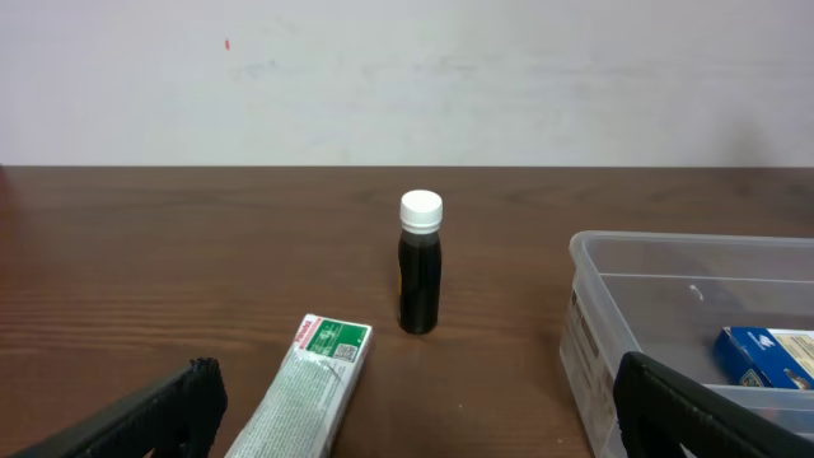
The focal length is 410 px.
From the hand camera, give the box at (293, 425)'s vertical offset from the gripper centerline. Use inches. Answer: Down: 5.1 inches
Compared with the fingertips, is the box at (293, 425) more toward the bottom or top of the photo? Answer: Bottom
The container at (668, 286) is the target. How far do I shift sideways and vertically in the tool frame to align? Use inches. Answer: Right: 7.4 inches, down: 3.8 inches
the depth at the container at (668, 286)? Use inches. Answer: 11.7 inches
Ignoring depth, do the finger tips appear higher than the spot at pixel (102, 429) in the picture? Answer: Yes
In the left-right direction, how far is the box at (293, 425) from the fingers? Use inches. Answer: Left: 2.6 inches
